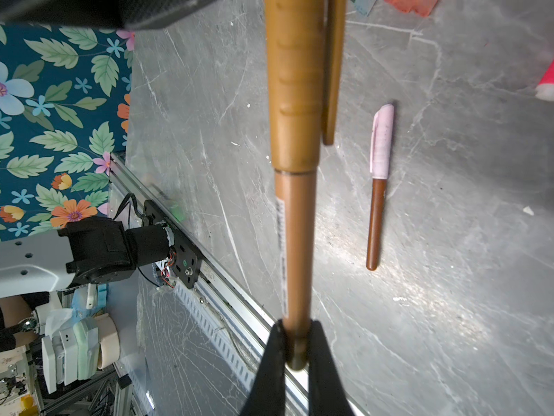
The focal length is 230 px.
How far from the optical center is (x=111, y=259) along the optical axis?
36.2 centimetres

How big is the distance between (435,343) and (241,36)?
37.9 centimetres

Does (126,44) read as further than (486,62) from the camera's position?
Yes

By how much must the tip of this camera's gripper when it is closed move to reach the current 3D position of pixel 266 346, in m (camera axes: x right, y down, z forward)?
(-0.009, -0.006, -0.018)

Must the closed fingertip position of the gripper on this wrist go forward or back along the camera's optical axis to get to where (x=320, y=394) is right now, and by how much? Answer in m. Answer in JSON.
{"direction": "back", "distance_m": 0.034}

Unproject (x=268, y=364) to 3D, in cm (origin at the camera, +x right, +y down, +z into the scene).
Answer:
(-0.2, 4.3, 7.1)

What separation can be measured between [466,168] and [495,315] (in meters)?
0.105

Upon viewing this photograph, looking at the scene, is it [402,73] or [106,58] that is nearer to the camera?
[402,73]

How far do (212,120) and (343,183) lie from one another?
22.7cm

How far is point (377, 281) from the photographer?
21.9 centimetres

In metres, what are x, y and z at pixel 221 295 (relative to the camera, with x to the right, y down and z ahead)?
(-0.087, 0.131, 0.384)

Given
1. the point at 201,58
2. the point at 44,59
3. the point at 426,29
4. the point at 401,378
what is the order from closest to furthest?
the point at 426,29 → the point at 401,378 → the point at 201,58 → the point at 44,59

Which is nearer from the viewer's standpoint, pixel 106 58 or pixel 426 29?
pixel 426 29

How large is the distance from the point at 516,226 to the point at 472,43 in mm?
127

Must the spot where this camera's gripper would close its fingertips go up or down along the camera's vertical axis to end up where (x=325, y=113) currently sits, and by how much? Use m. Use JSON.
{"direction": "up", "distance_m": 0.071}

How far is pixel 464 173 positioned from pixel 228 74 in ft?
0.978

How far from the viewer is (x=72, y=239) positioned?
33.9 centimetres

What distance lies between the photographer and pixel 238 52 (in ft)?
0.998

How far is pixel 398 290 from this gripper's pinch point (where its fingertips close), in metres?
0.155

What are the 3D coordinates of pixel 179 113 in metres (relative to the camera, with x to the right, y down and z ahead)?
(-0.165, -0.153, 0.410)

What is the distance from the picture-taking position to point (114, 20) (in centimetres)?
8.0

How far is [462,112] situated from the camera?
0.533ft

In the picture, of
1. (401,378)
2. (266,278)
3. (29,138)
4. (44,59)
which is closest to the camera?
(401,378)

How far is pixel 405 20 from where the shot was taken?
0.589 feet

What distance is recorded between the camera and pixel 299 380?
0.955 feet

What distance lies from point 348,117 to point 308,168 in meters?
0.186

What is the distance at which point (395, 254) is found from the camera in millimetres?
205
